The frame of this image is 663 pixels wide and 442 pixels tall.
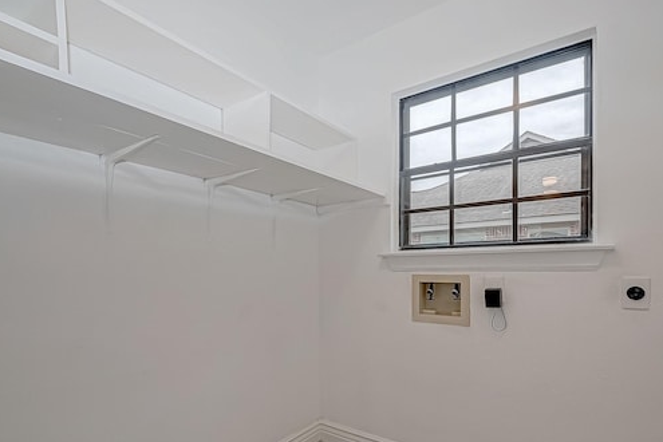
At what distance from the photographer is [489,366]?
6.73 feet

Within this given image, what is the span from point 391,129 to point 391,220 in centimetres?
58

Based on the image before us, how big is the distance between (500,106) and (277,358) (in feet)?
6.37

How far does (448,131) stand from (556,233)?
0.83 metres

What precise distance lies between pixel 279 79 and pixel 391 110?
2.47 ft

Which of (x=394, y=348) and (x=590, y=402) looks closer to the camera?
(x=590, y=402)

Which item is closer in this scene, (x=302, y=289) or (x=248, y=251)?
(x=248, y=251)

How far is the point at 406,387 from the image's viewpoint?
90.6 inches

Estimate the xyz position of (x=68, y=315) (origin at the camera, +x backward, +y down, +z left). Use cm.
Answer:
(-138, 36, 99)

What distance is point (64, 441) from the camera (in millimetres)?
1352

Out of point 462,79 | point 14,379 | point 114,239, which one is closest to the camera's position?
point 14,379

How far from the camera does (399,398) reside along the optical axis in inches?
91.3

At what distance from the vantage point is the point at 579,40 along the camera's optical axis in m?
1.98

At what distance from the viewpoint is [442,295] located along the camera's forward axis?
2.23 m

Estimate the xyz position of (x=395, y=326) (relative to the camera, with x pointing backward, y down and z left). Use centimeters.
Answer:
(-235, 64, -38)

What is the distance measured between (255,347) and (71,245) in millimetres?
1128

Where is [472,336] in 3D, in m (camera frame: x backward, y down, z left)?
(-2.10, 0.62, -0.74)

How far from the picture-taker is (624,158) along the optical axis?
1796 mm

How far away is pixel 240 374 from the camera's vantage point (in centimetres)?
206

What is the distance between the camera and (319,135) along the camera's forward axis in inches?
98.8

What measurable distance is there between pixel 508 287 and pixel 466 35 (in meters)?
1.42

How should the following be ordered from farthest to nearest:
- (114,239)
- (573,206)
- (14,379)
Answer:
(573,206), (114,239), (14,379)
